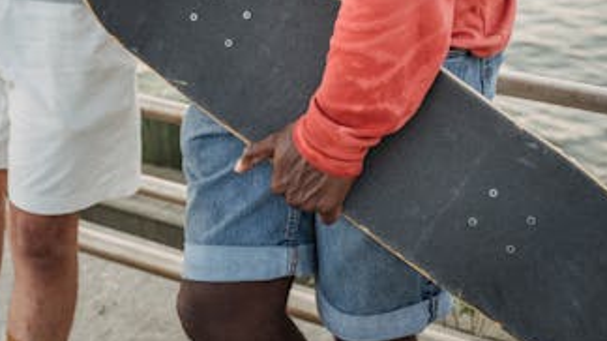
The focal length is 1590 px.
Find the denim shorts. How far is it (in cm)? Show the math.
Position in the image: (302, 238)
Edge pixels: (190, 197), (448, 295)
Apparent span = √((448 - 190)² + (295 - 197)²) = 276 px
Physical span ≈ 33.0 cm
Depth = focal length × physical span / apparent span = 1590 × 33.0 / 276 = 190.1 cm
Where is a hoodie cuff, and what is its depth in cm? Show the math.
Position in the image: (330, 145)
Edge pixels: (296, 122), (362, 167)
Apparent span = √((362 - 296)² + (167 - 122)²) = 80 px
Physical span ≈ 8.8 cm
Depth = focal length × physical span / apparent span = 1590 × 8.8 / 80 = 174.9 cm
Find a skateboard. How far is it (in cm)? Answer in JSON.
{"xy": [418, 169], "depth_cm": 185.0}
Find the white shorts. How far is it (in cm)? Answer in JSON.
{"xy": [21, 94], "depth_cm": 216.0}
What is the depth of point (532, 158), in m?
1.828
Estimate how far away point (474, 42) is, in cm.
183.5
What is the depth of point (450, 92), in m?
1.815
